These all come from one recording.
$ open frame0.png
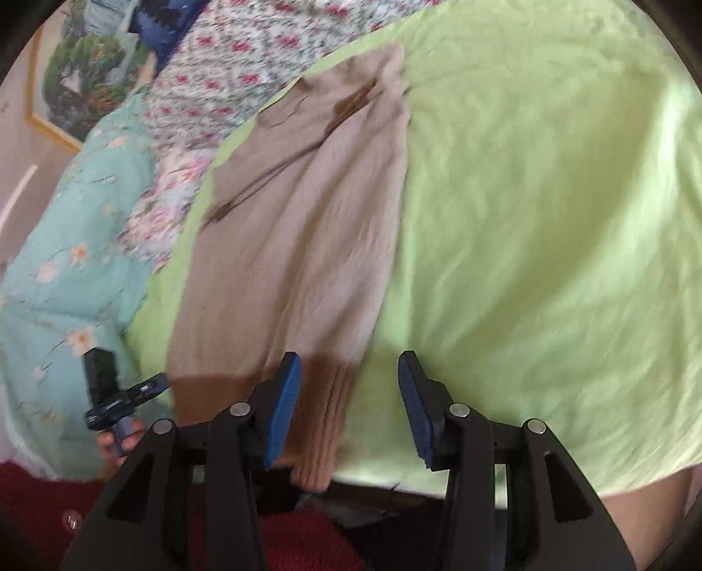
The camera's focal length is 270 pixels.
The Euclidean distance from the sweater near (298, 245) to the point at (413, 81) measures 24 cm.
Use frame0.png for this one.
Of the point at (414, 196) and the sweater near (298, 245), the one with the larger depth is the sweater near (298, 245).
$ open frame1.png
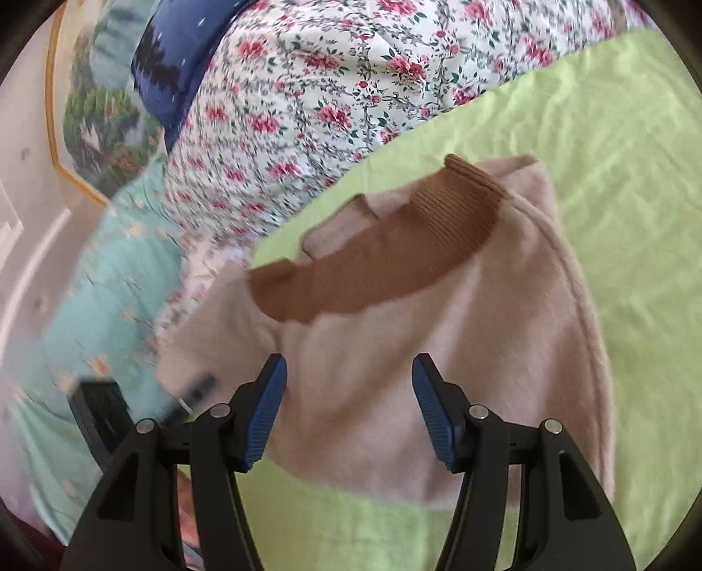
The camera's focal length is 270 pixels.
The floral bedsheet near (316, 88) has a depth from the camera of 32 cm.
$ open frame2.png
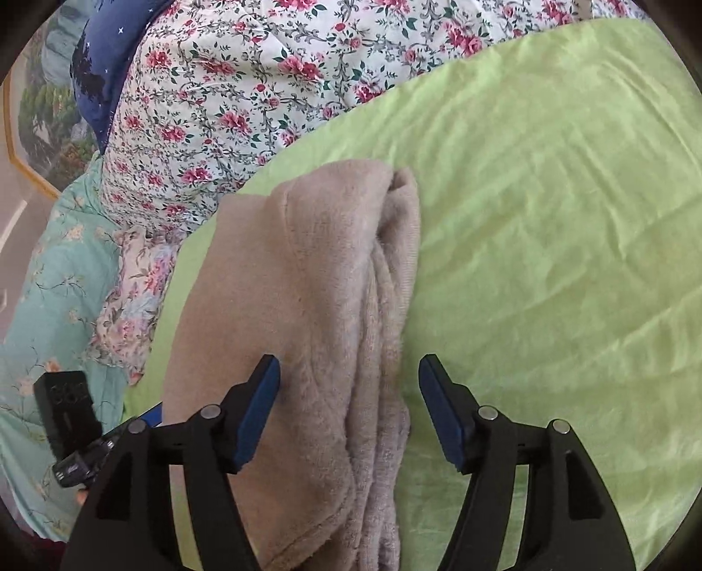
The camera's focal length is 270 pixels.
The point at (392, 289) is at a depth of 15 cm.
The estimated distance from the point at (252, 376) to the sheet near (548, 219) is 16 cm.
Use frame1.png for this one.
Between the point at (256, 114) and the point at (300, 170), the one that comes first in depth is the point at (256, 114).
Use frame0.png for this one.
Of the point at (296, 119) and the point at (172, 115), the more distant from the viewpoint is the point at (172, 115).
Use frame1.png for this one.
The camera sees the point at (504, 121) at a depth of 22 cm.
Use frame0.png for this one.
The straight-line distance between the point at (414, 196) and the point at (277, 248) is 14 cm.
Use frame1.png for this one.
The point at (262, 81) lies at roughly 31 cm from the camera.
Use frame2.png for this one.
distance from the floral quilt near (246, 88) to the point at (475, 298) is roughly 38 cm
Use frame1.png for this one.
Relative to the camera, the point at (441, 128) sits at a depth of 30 cm.
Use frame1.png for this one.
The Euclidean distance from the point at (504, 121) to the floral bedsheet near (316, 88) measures 27 cm.
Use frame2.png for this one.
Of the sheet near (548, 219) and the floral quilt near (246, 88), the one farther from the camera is the floral quilt.
